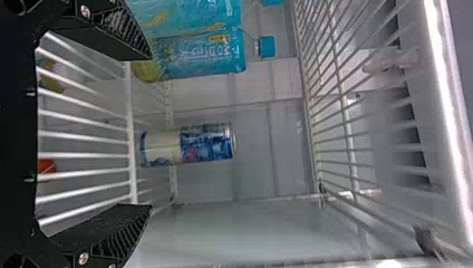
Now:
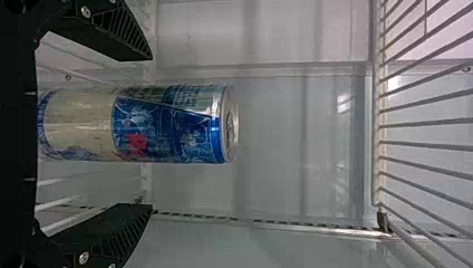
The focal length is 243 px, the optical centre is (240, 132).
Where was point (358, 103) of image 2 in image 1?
[301, 121]
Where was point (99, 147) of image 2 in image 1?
[172, 157]
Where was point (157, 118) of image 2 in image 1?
[201, 140]
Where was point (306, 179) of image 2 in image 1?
[276, 171]
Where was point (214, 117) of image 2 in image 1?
[227, 136]
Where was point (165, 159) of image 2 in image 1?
[204, 158]
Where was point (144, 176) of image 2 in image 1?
[172, 183]
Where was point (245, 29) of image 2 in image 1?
[228, 83]
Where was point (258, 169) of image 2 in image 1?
[245, 169]
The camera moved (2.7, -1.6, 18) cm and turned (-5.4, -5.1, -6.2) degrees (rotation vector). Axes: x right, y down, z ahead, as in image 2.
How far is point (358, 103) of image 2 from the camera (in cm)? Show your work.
In image 1: (301, 121)
Lens distortion: small
Without the rotation = (301, 121) rotated by (5.4, 5.1, 6.2) degrees = (327, 105)
Shift in x = 327 − 358 = -31 px
Pixels from centre = 327 − 240 = 87 px
Depth = (focal length × move right − pixels from centre × move ahead) ÷ shift = (243 × 2.7 − 87 × 18) ÷ (-31) = (656.1 − 1566) ÷ (-31) = -909.9 ÷ (-31) = 29.4 cm
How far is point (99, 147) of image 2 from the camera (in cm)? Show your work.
In image 1: (172, 157)
Lens distortion: small
Without the rotation = (172, 157) rotated by (5.4, 5.1, 6.2) degrees = (194, 128)
Shift in x = 194 − 99 = 95 px
Pixels from centre = 194 − 240 = -46 px
Depth = (focal length × move right − pixels from centre × move ahead) ÷ shift = (243 × 2.7 − (-46) × 18) ÷ 95 = (656.1 − (-828)) ÷ 95 = 1484.1 ÷ 95 = 15.6 cm
